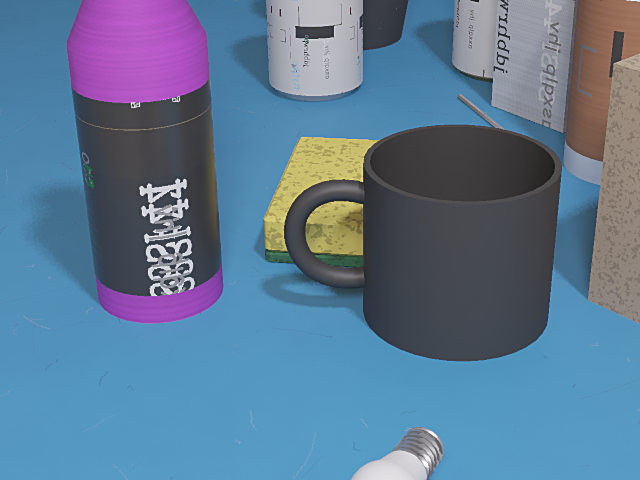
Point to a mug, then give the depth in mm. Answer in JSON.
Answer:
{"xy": [447, 249], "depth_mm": 477}

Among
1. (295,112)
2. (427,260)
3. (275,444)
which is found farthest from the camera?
(295,112)

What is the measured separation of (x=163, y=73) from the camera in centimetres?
48.1

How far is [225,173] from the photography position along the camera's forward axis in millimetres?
686

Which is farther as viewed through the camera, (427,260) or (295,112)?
(295,112)

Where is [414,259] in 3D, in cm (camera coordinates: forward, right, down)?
(48.6, 4.1, 0.8)

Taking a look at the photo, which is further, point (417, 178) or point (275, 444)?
point (417, 178)

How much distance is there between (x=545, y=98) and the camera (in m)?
0.734

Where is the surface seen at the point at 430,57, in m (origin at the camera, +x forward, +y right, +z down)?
(0.871, 0.085, -0.141)

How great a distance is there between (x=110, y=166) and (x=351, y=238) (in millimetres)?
134

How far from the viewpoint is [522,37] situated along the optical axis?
73.4cm

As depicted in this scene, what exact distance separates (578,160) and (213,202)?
0.247 metres

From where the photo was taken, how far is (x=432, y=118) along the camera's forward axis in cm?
76.0

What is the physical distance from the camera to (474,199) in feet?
1.828

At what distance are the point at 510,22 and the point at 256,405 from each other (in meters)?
0.371

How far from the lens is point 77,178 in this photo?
68.3 centimetres

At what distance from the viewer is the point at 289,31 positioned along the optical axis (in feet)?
2.517

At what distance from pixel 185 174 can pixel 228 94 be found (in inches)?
12.18
